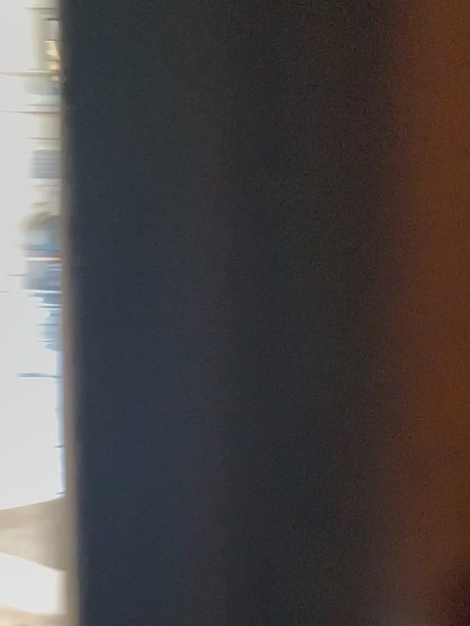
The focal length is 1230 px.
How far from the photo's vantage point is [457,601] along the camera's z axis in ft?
1.15

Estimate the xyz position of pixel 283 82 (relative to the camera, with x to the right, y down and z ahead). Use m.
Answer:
(0.01, -0.06, 0.33)

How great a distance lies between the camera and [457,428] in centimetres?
35

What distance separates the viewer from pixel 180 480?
12.8 inches

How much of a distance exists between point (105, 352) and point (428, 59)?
12 cm

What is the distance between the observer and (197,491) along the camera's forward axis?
328mm

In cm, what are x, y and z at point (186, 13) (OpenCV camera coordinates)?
(-1, -7, 32)

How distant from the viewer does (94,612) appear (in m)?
0.34

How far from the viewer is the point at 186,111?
0.32 metres

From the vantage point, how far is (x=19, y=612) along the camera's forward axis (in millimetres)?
4808

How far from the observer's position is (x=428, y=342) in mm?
342

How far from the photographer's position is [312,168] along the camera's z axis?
32 cm

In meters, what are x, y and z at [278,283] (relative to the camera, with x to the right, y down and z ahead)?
(0.01, -0.01, 0.33)
